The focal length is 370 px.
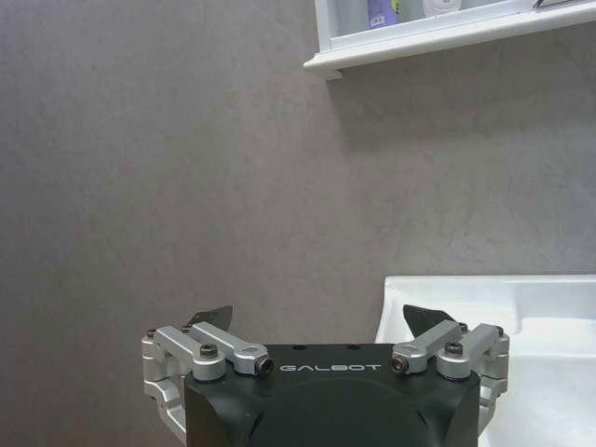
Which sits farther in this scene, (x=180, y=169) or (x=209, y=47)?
(x=180, y=169)

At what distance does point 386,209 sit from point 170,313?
573mm

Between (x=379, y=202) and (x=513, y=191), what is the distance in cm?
21.6

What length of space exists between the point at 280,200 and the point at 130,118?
376mm

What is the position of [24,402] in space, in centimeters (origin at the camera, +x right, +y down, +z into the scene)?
(-89.2, 56.6, 117.3)

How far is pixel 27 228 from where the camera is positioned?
96.0 centimetres

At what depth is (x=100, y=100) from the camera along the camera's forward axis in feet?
2.589

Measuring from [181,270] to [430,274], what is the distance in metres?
0.542

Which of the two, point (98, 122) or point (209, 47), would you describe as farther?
point (98, 122)

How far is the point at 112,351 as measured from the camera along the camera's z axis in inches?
38.74

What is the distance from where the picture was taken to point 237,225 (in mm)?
766

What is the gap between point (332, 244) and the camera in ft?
2.327

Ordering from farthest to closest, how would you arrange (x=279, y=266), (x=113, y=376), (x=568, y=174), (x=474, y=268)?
(x=113, y=376) → (x=279, y=266) → (x=474, y=268) → (x=568, y=174)

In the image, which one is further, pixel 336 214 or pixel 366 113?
pixel 336 214

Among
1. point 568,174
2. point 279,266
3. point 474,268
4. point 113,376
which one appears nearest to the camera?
point 568,174

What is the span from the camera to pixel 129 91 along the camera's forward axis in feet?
2.498

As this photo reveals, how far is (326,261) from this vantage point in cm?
72.3

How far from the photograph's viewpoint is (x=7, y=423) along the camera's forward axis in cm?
123.2

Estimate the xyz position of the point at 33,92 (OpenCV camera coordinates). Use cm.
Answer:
(-61.7, -31.5, 83.9)

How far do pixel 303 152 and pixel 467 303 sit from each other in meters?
0.393

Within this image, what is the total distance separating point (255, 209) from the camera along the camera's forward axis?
743 mm

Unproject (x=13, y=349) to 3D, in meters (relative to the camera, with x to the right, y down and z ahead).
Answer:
(-0.886, 0.376, 1.119)

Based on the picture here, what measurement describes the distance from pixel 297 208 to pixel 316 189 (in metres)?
0.054
